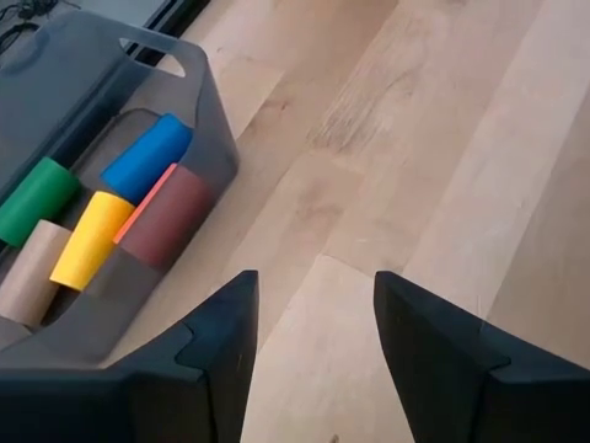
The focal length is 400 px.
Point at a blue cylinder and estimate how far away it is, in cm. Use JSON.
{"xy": [132, 174], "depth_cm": 25.2}
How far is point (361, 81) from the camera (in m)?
0.281
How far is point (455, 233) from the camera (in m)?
0.222
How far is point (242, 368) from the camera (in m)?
0.086
